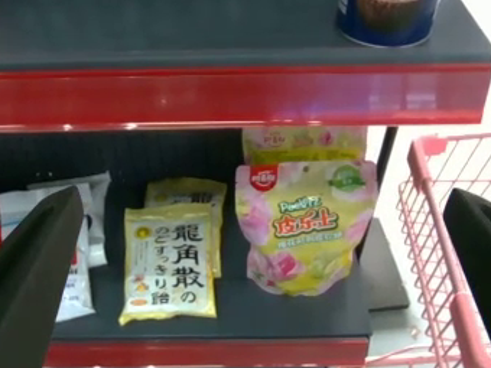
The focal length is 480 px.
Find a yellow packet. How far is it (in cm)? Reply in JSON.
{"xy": [166, 231], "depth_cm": 71.9}
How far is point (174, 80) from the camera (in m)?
0.306
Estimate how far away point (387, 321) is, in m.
1.263
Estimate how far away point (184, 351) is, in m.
0.648
